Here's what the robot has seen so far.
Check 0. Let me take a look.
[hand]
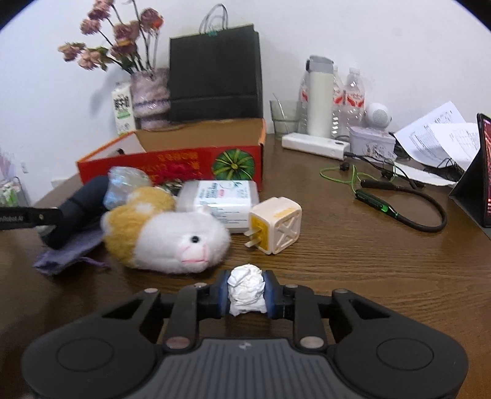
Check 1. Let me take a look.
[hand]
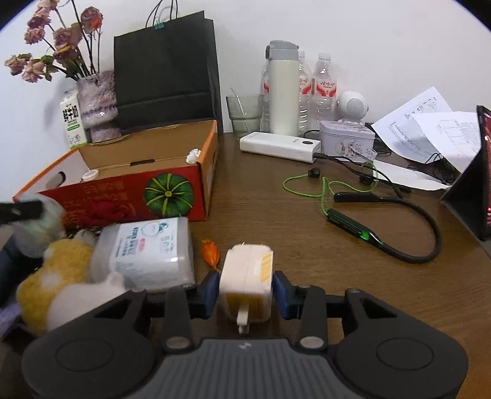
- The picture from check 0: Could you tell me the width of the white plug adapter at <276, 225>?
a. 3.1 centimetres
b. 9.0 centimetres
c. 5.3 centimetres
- c. 5.3 centimetres
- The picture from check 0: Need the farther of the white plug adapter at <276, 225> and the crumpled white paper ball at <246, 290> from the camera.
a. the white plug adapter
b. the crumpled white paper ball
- a. the white plug adapter
